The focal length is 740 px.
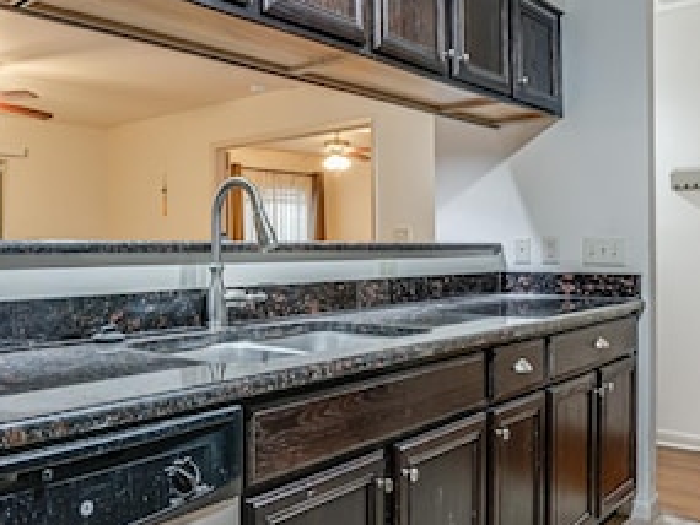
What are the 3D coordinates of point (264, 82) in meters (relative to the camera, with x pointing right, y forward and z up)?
(-0.49, 4.04, 1.00)

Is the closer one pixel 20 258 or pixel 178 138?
pixel 20 258

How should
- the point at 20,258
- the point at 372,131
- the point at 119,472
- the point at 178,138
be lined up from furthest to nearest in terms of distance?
the point at 178,138, the point at 372,131, the point at 20,258, the point at 119,472

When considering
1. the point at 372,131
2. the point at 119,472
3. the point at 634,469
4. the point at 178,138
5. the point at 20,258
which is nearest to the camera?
the point at 119,472

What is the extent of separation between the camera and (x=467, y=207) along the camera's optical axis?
358cm

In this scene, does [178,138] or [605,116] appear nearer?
[605,116]

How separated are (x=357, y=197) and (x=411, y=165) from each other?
709mm

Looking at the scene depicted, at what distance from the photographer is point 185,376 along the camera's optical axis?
1310 millimetres

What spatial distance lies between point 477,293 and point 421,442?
5.46 feet

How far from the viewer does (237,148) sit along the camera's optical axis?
434 centimetres

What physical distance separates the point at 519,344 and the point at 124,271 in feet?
3.74

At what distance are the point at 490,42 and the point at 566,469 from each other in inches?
59.7

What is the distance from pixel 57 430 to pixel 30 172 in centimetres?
354

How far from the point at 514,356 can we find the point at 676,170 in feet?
8.15

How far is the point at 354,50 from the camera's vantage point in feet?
6.92

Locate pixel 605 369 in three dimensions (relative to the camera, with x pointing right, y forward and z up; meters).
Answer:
(0.90, 2.80, -0.38)

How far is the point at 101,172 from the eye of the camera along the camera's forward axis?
463cm

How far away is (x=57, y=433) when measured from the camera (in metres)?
0.99

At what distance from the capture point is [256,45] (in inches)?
81.4

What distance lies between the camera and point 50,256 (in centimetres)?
169

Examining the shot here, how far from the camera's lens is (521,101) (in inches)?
117

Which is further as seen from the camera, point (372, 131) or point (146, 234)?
point (146, 234)

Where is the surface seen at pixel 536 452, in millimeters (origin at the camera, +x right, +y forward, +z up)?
(552, 2335, -576)
